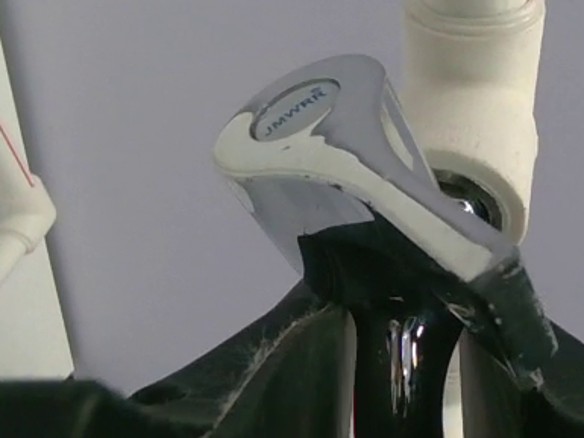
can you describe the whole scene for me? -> a shiny chrome faucet with an oval logo on its handle is up close, next to white plastic piping. dark gripper fingers are at the bottom, and there's a plain greyish-purple surface behind. another white pipe fitting is partly in view on the left.
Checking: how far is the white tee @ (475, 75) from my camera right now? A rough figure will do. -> 144 mm.
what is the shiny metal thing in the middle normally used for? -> turning water on and off
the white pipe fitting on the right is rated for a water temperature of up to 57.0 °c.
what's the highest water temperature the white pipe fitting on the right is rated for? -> it's rated for water up to 57.0 °c.
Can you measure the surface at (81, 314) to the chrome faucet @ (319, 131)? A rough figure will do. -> 658 mm.
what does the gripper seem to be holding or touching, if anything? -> the gripper's dark fingers look to be around the chrome faucet.
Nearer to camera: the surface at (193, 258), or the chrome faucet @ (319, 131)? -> The chrome faucet @ (319, 131).
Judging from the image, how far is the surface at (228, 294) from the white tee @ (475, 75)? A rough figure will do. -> 531 mm.
